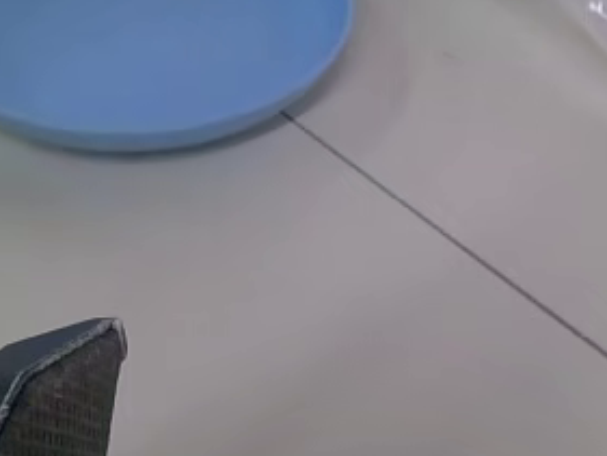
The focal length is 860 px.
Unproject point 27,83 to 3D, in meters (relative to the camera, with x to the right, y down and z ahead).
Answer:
(-0.114, -0.059, 0.355)

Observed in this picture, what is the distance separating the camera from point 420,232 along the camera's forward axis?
341 mm

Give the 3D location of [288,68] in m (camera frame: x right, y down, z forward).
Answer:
(-0.007, -0.069, 0.376)

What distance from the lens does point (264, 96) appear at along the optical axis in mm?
362

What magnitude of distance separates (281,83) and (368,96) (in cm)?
4.5

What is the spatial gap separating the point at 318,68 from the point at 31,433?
0.992 feet

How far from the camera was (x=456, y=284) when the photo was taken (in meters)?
0.32

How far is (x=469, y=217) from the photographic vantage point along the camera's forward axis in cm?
35.0

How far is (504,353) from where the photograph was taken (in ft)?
0.99

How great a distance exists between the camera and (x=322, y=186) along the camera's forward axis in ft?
1.15

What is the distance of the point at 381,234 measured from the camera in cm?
33.8

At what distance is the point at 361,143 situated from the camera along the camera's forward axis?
0.37 metres

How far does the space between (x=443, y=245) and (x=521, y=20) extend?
0.17 meters

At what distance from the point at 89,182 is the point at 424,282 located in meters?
0.13

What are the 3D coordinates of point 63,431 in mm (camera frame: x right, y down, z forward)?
(-23, 20, 80)

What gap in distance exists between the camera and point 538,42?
44.0cm
